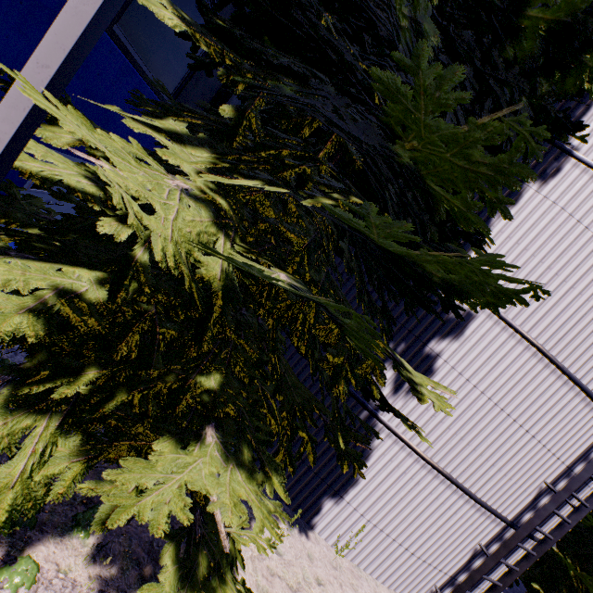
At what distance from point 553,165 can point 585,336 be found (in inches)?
131

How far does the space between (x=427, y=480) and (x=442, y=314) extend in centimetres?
345

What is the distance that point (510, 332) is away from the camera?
576 cm

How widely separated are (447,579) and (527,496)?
2634 millimetres

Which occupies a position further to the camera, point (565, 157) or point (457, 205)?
point (565, 157)

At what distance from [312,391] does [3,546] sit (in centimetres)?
477

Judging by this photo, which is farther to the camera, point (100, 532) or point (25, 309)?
point (100, 532)

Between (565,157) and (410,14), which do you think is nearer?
(410,14)

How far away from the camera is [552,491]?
6.46m

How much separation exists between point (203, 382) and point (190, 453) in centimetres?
94

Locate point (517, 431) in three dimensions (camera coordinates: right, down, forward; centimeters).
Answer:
(446, 272, 598)

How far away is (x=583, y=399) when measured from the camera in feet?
19.4

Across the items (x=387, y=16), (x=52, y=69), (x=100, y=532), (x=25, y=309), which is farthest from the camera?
(x=387, y=16)

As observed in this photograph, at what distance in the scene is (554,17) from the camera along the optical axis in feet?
8.98

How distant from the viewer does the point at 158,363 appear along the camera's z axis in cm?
341

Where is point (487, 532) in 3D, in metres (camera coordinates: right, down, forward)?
(4.19, 5.17, 6.50)

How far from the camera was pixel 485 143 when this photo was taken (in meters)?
2.20

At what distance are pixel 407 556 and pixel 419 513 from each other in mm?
1059

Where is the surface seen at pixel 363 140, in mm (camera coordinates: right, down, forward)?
(717, -1667, 3166)

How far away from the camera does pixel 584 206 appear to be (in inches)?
217

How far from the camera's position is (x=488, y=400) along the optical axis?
5875mm

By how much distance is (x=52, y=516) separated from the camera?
3520mm

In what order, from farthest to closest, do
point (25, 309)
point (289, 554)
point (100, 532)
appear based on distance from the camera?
point (289, 554)
point (100, 532)
point (25, 309)
